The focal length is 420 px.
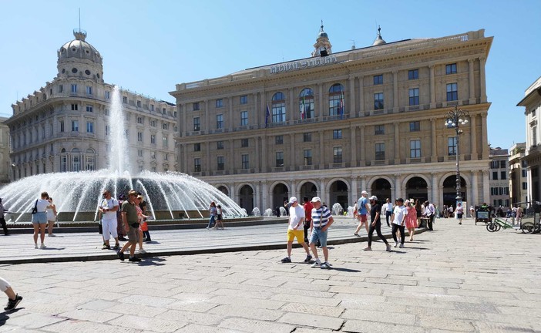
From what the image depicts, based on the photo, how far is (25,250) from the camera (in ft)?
36.9

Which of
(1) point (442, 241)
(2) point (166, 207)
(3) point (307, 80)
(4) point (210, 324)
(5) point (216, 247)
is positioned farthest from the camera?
(3) point (307, 80)

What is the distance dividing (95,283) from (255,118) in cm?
4673

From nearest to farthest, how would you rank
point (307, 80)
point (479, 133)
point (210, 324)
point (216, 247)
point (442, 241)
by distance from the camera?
point (210, 324)
point (216, 247)
point (442, 241)
point (479, 133)
point (307, 80)

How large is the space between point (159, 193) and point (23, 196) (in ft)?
23.8

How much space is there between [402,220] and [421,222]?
989cm

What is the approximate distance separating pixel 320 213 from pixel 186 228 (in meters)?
11.2

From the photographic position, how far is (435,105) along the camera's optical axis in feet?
144

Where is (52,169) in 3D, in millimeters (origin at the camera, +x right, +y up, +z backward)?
(-32986, -409, -63281)

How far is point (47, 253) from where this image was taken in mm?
10539

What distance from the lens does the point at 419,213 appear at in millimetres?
21594

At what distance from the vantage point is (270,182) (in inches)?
2035

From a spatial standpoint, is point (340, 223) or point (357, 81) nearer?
point (340, 223)

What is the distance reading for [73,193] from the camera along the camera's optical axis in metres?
21.5

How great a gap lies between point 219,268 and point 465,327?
528cm

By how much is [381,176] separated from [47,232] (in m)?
35.8

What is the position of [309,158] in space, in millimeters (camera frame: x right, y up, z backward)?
(4709, 979, -50531)

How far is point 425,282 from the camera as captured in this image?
7434 millimetres

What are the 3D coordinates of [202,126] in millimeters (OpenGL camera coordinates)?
(-9313, 5525, -57031)

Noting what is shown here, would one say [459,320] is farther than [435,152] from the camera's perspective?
No

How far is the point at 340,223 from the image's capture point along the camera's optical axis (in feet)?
88.9

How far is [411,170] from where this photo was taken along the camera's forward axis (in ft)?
145

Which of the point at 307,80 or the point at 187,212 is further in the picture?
the point at 307,80
